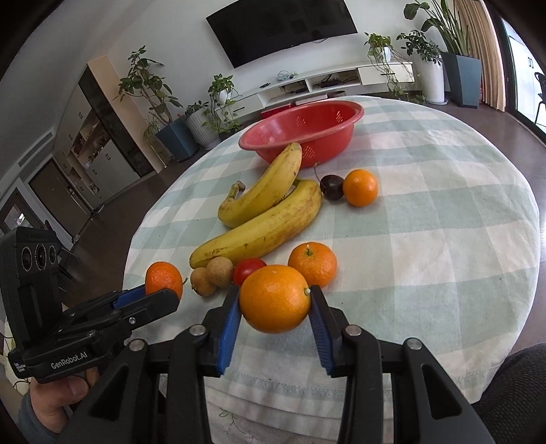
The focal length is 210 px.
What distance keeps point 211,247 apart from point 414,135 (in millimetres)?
330

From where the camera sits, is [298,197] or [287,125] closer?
[298,197]

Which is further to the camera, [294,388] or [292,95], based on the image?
[292,95]

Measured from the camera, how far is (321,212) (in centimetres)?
21.7

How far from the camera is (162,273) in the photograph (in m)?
0.141

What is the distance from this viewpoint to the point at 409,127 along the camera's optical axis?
0.906ft

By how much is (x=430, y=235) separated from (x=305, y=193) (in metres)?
0.124

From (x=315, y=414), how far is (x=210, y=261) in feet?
0.494

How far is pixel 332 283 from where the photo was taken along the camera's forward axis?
15.6 cm

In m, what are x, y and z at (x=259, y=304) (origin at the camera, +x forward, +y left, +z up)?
(0.098, 0.007, -0.040)

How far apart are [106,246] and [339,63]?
3.258m

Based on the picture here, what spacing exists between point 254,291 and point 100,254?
106.62 inches

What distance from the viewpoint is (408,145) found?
24.4 cm

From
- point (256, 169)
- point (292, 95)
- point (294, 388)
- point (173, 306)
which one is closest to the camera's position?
point (294, 388)

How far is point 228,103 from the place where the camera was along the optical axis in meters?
1.878

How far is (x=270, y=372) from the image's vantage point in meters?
0.119

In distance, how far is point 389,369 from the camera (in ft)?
0.189

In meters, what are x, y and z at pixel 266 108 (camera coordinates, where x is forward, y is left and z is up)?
(2.022, 0.068, 1.217)

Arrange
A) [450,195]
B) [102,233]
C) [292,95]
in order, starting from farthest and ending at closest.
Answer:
[102,233] → [292,95] → [450,195]

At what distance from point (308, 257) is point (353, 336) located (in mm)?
81

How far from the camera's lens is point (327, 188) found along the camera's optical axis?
21.3 cm

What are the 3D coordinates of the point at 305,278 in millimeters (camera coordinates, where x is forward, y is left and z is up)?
(145, -23, -40)

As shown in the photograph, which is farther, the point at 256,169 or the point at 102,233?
the point at 102,233
